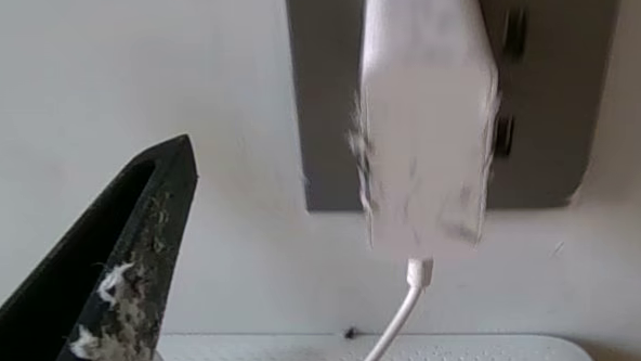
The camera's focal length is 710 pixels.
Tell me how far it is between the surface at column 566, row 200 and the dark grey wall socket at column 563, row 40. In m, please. 0.062 m
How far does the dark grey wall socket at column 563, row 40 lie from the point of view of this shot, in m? 0.192 m
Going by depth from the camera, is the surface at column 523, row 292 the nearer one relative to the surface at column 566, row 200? no
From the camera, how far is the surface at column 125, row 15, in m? 0.214 m
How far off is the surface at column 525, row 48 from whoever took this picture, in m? 0.194 m
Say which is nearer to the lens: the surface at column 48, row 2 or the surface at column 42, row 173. the surface at column 48, row 2
